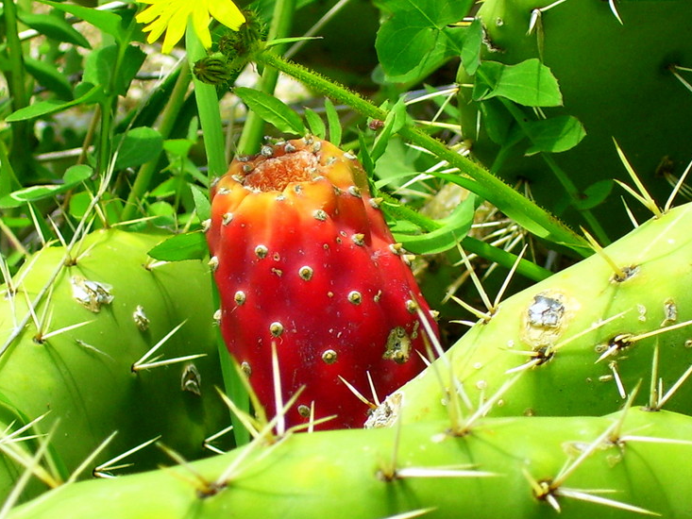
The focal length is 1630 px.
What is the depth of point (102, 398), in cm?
37.6
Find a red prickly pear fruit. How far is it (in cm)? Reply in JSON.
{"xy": [312, 282], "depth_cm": 35.0}
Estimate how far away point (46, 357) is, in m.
0.373
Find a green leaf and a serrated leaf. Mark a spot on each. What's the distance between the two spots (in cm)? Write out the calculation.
Green leaf: pixel (520, 214), depth ~ 39.0 cm
Serrated leaf: pixel (517, 83), depth ~ 39.2 cm
Offset across the image ~ 3.2 cm
Depth offset = 39.2 - 39.0 = 0.2 cm
Distance = sqrt(offset across the image**2 + depth offset**2) = sqrt(3.2**2 + 0.2**2) = 3.2 cm
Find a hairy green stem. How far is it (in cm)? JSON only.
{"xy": [447, 155], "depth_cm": 38.4}
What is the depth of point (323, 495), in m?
0.276
